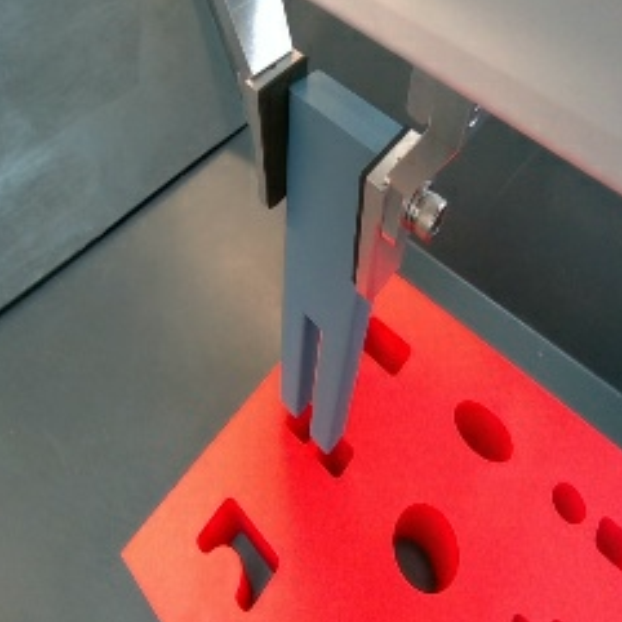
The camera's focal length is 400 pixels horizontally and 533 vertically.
Of the spot at (600, 455) and the spot at (55, 329), the more remote from the camera is the spot at (55, 329).
From the camera's viewpoint, the closer of the spot at (512, 197) and the spot at (94, 620) is the spot at (94, 620).
Between the spot at (264, 3) and the spot at (329, 558), the one that lies farther from the camera is the spot at (329, 558).
